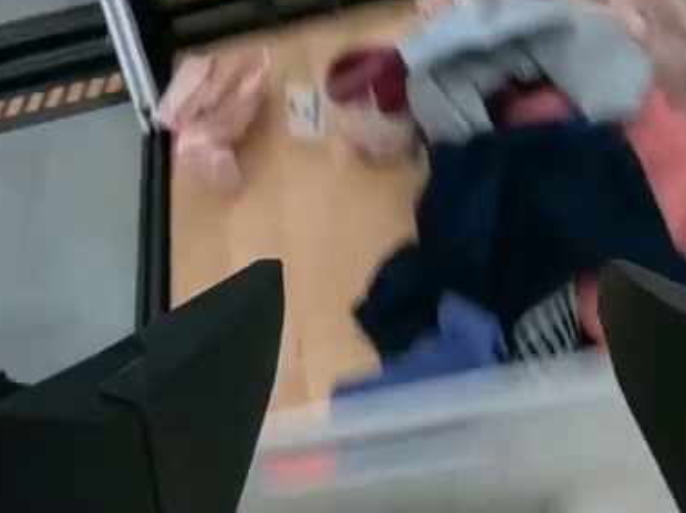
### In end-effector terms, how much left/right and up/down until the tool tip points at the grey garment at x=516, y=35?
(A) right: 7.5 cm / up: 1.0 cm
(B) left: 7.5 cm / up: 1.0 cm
(A)

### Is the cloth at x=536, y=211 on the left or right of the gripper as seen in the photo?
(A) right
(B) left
(A)

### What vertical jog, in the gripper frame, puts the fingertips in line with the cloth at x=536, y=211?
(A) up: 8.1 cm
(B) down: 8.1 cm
(B)

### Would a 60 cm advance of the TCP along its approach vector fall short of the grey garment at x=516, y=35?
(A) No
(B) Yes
(A)

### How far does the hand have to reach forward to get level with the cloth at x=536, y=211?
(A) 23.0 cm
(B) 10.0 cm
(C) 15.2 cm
(A)

